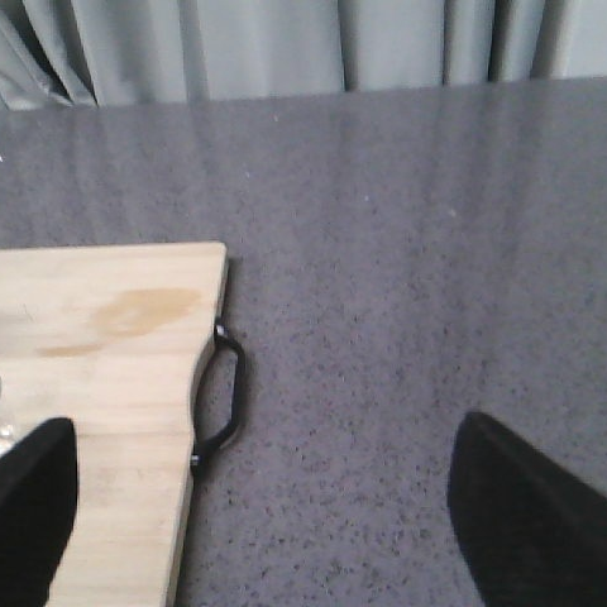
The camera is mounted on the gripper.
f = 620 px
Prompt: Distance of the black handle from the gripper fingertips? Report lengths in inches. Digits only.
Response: 8.3

